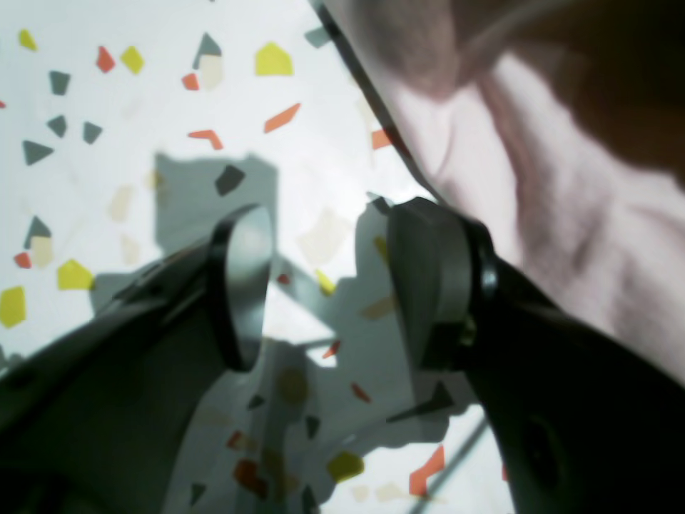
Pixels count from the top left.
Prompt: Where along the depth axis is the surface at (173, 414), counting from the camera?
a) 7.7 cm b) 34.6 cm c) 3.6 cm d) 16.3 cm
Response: a

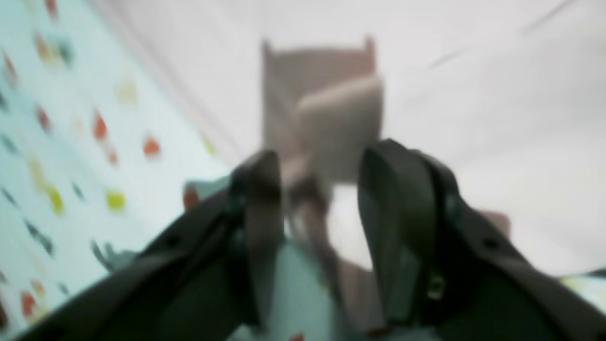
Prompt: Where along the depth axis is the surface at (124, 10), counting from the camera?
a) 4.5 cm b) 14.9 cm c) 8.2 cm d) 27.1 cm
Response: b

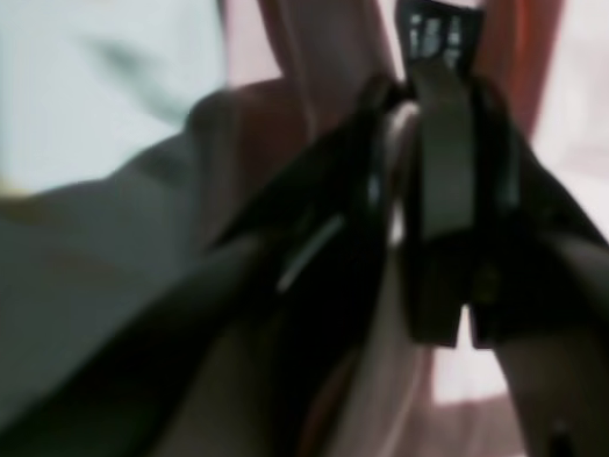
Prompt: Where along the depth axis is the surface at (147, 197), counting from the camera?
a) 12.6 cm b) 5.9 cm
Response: a

